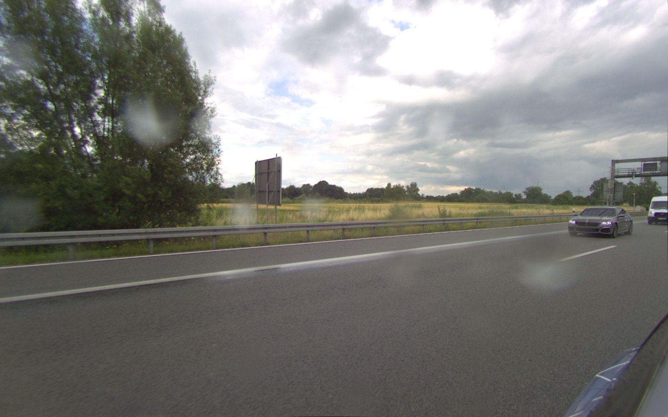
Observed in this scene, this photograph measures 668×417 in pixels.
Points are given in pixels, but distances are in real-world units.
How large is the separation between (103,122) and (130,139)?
3.53m

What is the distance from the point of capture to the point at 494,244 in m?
12.8

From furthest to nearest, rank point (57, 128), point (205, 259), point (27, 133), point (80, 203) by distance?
point (57, 128) > point (80, 203) > point (27, 133) > point (205, 259)

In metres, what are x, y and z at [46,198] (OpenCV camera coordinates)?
(-9.26, -0.17, 11.29)

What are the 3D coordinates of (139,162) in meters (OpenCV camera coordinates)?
(-6.90, -1.46, 12.53)

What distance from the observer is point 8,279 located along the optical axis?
21.8 feet

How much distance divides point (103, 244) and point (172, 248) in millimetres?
2733

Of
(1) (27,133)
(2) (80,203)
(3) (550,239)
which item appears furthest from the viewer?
(3) (550,239)

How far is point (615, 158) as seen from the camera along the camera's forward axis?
59.1 metres

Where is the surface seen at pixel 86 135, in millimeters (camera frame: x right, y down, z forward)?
(-10186, -2801, 14452)

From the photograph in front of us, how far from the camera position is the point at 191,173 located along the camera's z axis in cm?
1353

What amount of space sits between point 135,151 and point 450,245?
11162 millimetres

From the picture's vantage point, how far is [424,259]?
9343 millimetres

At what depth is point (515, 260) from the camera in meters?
9.26

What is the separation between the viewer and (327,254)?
1011cm

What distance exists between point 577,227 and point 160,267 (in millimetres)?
19102

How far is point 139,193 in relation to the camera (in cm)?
1174

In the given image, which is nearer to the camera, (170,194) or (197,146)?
(170,194)

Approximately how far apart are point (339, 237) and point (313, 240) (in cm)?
151

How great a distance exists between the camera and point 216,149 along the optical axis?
15.7 metres

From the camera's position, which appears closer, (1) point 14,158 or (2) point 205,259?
(2) point 205,259

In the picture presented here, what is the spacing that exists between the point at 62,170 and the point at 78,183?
1.81 ft

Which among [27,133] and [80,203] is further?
[80,203]
